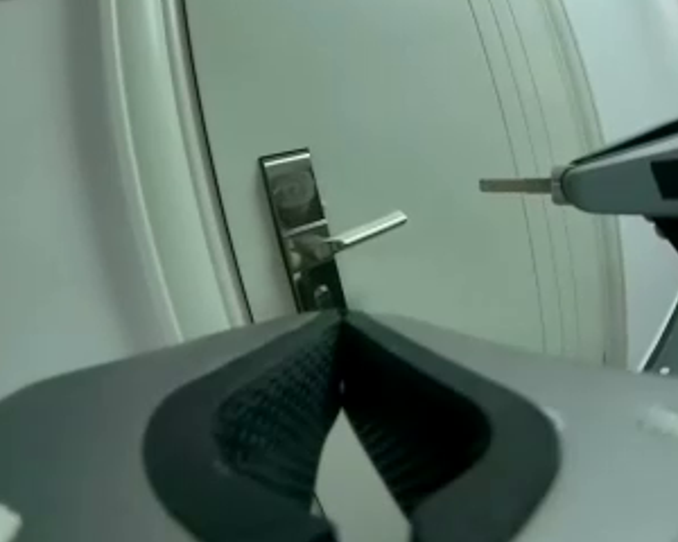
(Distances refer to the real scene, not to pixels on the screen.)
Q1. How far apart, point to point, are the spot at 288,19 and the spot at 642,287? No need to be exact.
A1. About 129 cm

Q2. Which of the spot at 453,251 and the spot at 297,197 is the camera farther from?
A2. The spot at 453,251

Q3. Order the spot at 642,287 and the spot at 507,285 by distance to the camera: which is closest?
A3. The spot at 507,285

